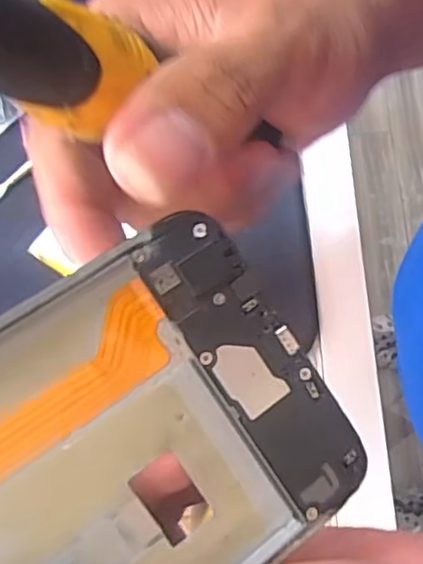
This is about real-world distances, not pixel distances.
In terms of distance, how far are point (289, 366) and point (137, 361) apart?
1.25 inches

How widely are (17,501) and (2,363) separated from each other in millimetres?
26

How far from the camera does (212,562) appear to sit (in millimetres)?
136

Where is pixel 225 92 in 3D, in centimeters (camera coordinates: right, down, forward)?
(0.4, -4.3, 13.8)

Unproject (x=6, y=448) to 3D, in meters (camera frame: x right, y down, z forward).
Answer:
(-0.037, 0.031, 0.131)

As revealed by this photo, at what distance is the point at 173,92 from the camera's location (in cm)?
13.5

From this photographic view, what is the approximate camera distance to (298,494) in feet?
0.443

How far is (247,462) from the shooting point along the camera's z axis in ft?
0.450

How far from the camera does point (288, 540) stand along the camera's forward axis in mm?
136

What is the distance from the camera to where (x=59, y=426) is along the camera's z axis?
132 millimetres

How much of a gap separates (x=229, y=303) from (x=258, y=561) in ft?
0.176

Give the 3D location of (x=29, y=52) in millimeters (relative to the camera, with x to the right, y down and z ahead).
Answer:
(-32, -43, 120)

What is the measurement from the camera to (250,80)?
14.1cm

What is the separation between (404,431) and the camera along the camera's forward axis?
122.2cm

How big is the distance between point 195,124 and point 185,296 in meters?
0.037

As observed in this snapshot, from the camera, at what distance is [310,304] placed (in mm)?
296

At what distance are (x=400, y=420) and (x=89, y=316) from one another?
1.206 m
